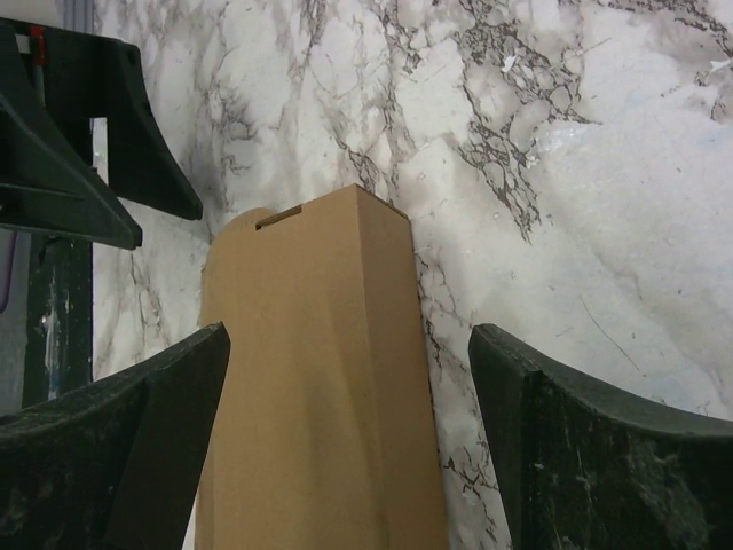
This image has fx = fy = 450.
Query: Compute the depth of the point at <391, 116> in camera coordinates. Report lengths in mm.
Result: 257 millimeters
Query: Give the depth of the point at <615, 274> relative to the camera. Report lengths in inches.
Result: 7.0 inches
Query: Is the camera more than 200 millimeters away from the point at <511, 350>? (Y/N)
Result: N
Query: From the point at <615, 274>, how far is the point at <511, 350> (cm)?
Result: 9.0 centimeters
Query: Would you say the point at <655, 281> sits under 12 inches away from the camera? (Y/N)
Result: Y
